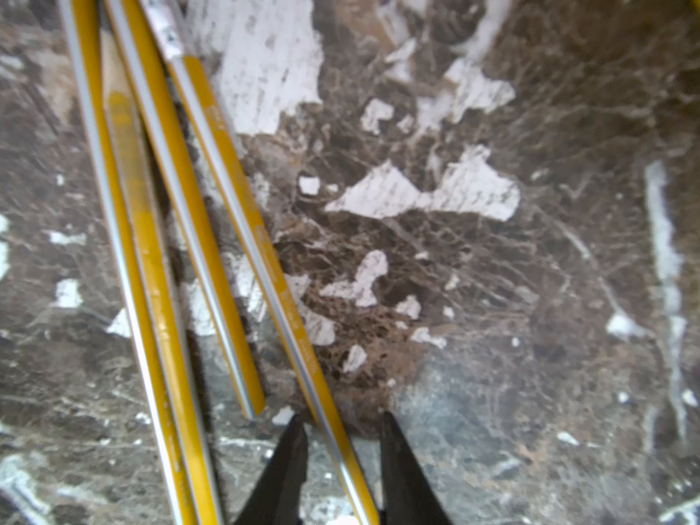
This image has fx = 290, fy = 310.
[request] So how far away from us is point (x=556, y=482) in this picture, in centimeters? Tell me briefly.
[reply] In camera coordinates, point (x=556, y=482) has a depth of 9 centimetres.
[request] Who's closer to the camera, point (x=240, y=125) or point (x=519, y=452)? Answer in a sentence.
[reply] When point (x=240, y=125) and point (x=519, y=452) are compared by distance to the camera, the closer is point (x=240, y=125).
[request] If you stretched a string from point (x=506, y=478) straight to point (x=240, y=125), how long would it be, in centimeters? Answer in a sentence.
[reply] The actual distance between point (x=506, y=478) and point (x=240, y=125) is close to 12 centimetres.
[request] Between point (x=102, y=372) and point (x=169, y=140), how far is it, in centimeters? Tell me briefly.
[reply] Point (x=169, y=140) and point (x=102, y=372) sit about 7 centimetres from each other.
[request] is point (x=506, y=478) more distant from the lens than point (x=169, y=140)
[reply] yes
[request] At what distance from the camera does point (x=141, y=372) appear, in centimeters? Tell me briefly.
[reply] Looking through the camera, point (x=141, y=372) is about 8 centimetres away.
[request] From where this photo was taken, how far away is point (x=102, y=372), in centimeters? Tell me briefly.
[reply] The scene depth at point (x=102, y=372) is 9 centimetres.
